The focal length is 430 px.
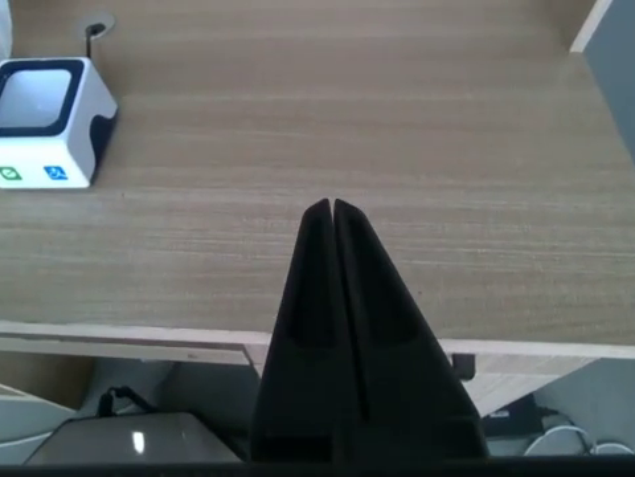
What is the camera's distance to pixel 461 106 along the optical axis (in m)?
0.496

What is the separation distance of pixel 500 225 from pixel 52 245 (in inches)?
16.14

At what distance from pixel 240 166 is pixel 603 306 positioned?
1.150 ft

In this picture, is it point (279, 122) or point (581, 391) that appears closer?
point (279, 122)

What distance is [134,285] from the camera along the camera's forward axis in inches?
14.02

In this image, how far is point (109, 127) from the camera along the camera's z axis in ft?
1.474

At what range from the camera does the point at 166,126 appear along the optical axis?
0.465 meters

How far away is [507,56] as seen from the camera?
0.546 m

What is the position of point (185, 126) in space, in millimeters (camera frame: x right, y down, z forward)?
(-144, -123, 466)

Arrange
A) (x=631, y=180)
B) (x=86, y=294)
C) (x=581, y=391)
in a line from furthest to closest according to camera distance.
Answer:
1. (x=581, y=391)
2. (x=631, y=180)
3. (x=86, y=294)

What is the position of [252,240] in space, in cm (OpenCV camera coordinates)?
(-5.9, 0.1, 38.7)

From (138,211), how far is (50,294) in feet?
0.340

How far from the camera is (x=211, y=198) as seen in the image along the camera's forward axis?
0.412 metres

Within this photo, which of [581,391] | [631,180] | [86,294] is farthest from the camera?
[581,391]

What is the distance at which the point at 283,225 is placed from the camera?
0.398 m

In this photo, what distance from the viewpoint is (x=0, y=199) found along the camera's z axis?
399 millimetres

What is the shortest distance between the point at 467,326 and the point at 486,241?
8.7 cm

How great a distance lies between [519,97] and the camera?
0.509m

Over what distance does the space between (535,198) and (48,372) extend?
39.60 inches

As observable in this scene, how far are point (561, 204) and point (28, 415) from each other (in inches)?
43.00

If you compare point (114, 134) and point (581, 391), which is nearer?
point (114, 134)

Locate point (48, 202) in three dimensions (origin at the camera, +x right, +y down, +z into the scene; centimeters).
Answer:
(-25.8, -3.5, 39.9)
